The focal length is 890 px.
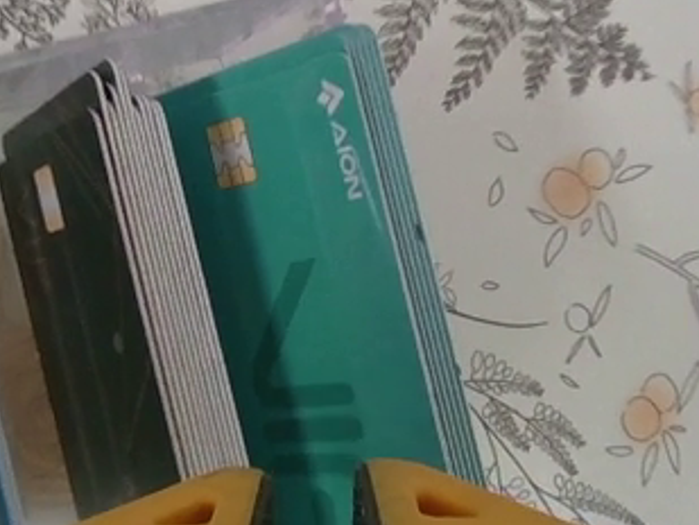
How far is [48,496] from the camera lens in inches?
7.45

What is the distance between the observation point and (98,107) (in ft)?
0.422

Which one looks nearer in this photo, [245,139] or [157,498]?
[157,498]

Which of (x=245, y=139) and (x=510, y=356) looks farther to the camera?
(x=510, y=356)

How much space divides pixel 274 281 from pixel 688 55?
13.8cm

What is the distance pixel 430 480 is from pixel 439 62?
14.2 centimetres

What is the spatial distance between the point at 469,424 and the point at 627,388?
0.312ft

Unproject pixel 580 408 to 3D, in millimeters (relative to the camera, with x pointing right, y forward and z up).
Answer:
(55, 220, -35)

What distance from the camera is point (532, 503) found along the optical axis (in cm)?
21.8

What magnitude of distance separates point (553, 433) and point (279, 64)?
12.3 cm

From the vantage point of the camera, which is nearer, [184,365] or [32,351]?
[184,365]

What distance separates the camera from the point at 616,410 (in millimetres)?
223

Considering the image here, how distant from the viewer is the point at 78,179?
5.42 inches

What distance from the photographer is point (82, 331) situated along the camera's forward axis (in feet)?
0.493

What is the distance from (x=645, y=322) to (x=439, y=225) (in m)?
0.058

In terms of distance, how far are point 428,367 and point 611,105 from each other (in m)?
0.113

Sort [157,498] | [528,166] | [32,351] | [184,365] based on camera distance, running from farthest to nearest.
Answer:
[528,166], [32,351], [184,365], [157,498]

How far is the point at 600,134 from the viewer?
8.66 inches

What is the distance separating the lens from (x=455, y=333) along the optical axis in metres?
0.213

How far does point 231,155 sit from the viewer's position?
145 mm

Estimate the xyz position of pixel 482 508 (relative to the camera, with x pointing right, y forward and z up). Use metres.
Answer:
(0.012, 0.082, -0.022)

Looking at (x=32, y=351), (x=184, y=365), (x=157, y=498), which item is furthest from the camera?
(x=32, y=351)

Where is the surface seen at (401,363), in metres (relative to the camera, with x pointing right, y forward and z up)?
(0.008, 0.137, -0.015)
